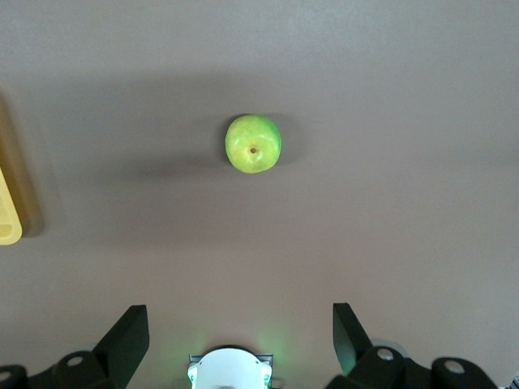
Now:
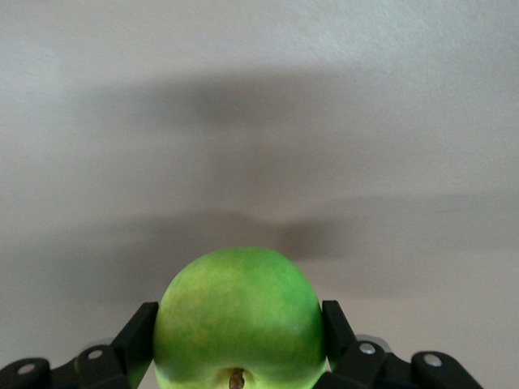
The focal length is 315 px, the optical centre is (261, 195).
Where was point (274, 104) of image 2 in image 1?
[247, 67]
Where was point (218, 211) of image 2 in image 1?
[217, 117]
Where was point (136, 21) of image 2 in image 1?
[189, 23]
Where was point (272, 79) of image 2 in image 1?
[247, 56]
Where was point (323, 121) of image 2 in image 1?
[268, 76]
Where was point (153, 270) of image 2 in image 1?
[179, 149]
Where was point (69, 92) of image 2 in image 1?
[150, 52]
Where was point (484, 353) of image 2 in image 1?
[338, 196]
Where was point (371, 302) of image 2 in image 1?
[287, 168]
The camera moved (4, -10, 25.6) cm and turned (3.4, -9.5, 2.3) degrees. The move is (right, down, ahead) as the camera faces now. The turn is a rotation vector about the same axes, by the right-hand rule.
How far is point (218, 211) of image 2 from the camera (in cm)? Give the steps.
Match in image 1: (217, 117)
Lens distortion: small
With the camera's turn undone = (217, 117) rotated by (-3.4, 9.5, -2.3) degrees = (267, 138)
Shift in y = 138 - 211 = -73 px
Pixels from centre = 138 - 195 = -57 px
Depth = (focal length * move down - pixels from centre * move ahead) / shift = (315 * (-10) - (-57) * 25.6) / (-73) = (-3150 - (-1459.2)) / (-73) = -1690.8 / (-73) = 23.2 cm
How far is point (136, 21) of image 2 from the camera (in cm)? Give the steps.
Match in image 1: (189, 23)
Lens distortion: small
With the camera's turn undone = (189, 23) rotated by (-3.4, 9.5, -2.3) degrees = (238, 52)
Shift in x = 238 - 136 = 102 px
Pixels from centre = 238 - 261 = -23 px
Depth = (focal length * move right - pixels from centre * move ahead) / shift = (315 * 4 - (-23) * 25.6) / 102 = (1260 - (-588.8)) / 102 = 1848.8 / 102 = 18.1 cm
